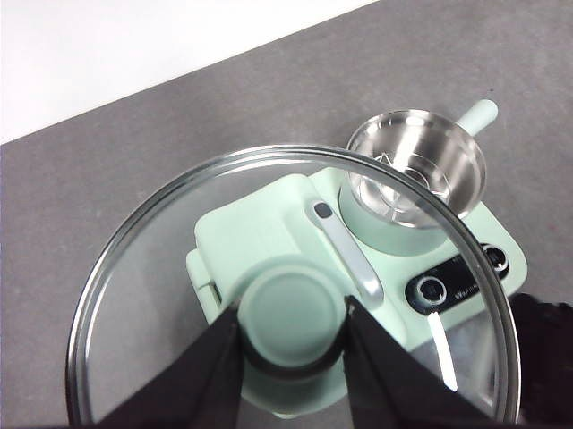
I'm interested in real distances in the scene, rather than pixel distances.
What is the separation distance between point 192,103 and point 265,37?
0.613 feet

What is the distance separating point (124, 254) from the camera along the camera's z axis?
160 millimetres

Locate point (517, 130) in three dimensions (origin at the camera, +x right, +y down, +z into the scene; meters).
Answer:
(0.356, -0.134, 0.652)

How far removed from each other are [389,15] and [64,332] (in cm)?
75.9

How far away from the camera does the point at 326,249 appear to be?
46.9 cm

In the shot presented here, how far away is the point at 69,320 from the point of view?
52.6 centimetres

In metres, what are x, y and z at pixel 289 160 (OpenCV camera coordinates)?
(-0.002, -0.024, 0.175)

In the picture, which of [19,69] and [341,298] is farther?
[19,69]

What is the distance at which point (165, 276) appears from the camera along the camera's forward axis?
55.1 centimetres

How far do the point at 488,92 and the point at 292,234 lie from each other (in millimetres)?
453

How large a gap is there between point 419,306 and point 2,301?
1.755ft

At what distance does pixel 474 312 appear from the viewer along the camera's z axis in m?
0.468

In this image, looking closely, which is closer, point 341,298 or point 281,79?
point 341,298

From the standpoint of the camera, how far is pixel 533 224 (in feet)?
1.894

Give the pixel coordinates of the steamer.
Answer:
(416, 171)

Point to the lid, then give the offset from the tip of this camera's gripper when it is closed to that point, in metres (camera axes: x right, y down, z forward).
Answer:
(135, 242), offset (-0.064, -0.018, 0.041)

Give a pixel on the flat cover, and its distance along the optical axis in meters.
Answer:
[260, 237], 0.479 meters

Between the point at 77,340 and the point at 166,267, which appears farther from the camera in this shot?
the point at 166,267

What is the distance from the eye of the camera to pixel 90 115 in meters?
0.683

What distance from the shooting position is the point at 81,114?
26.94 inches
